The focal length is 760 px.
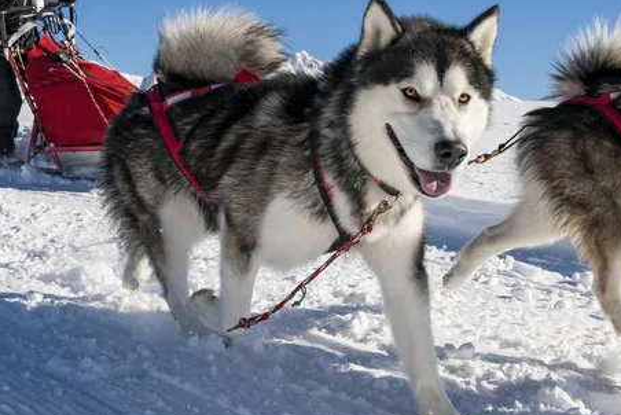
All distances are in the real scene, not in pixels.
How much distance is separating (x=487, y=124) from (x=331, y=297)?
1.31m

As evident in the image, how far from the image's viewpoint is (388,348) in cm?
277

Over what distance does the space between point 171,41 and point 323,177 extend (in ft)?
3.86

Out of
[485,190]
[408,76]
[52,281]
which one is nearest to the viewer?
[408,76]

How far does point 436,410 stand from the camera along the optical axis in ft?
6.96

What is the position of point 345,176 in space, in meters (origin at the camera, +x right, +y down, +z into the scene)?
(0.10, -0.09, 2.26)

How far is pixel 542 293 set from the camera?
355 cm

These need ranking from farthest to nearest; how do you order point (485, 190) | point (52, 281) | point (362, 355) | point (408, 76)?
point (485, 190) > point (52, 281) > point (362, 355) > point (408, 76)

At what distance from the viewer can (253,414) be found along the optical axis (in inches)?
84.3

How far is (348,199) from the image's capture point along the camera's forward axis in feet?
7.41

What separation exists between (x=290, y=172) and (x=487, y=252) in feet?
3.96

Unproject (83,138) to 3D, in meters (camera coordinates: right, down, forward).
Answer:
(-1.70, -0.52, 5.74)

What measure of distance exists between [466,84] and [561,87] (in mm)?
1202

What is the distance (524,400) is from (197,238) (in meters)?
1.42

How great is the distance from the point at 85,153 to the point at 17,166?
2.62ft

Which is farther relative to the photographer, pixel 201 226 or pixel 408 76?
pixel 201 226

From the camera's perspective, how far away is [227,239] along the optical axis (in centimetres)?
259

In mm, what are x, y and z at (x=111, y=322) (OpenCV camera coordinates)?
(-746, 431, 2859)

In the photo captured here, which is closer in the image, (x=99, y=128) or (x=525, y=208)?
(x=525, y=208)

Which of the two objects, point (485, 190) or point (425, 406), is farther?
point (485, 190)

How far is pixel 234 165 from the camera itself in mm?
2589

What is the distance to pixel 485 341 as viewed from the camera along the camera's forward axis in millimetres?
2927

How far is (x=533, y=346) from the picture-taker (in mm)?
2858
